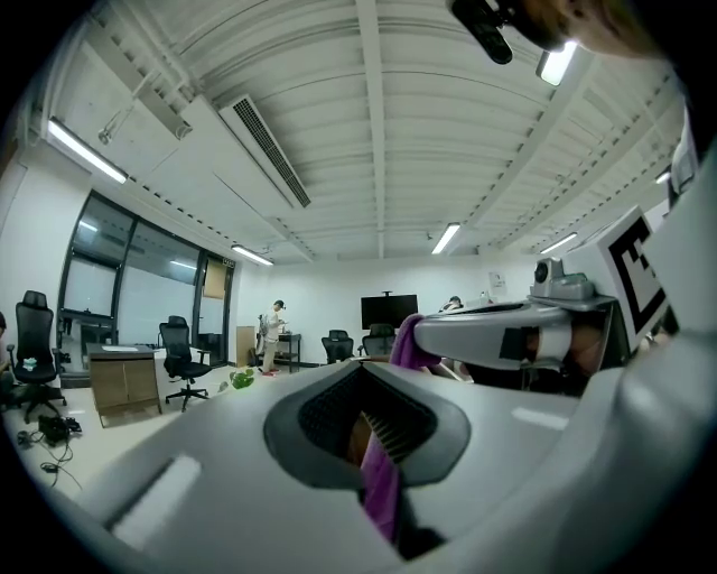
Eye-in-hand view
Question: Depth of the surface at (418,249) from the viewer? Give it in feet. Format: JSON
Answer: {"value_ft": 12.9}

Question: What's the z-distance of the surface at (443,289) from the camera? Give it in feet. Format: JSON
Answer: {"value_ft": 12.6}

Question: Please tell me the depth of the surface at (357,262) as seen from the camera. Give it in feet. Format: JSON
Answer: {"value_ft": 14.1}

